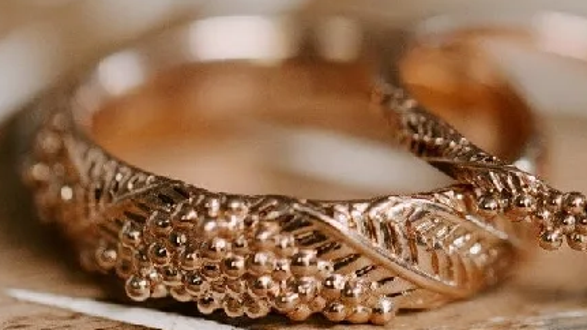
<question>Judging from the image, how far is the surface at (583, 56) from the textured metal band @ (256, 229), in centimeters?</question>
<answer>My estimate is 3 centimeters.</answer>
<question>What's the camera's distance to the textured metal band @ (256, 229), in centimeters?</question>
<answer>It's about 9 centimeters away.</answer>
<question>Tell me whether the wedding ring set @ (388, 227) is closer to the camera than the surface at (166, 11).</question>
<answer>yep</answer>
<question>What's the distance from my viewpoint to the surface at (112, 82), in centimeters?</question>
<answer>I'd estimate 11 centimeters.</answer>
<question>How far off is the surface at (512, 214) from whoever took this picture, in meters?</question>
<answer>Depth: 0.09 meters.</answer>
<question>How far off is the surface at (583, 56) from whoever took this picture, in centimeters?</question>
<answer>Roughly 11 centimeters.</answer>
